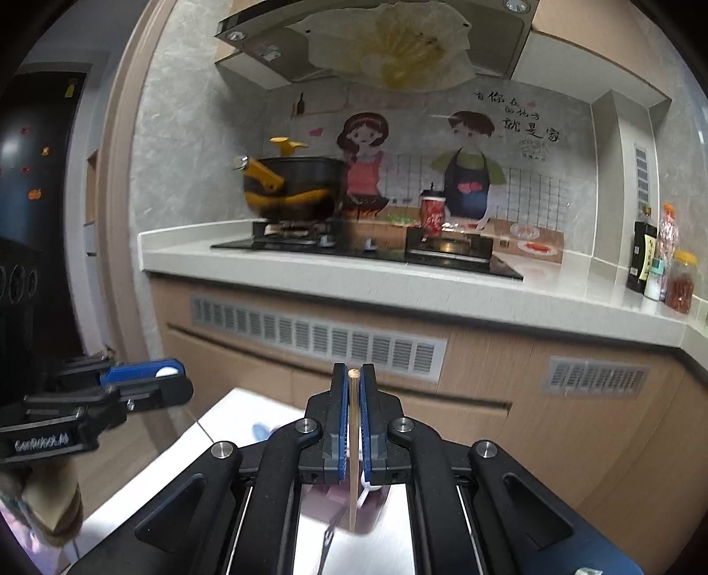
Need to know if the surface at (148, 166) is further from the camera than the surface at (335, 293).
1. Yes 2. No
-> 1
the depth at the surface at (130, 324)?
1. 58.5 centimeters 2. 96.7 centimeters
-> 1
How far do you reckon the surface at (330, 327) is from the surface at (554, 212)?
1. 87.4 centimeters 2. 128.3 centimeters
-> 1
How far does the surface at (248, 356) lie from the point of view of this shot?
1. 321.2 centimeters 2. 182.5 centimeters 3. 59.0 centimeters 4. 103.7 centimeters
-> 3
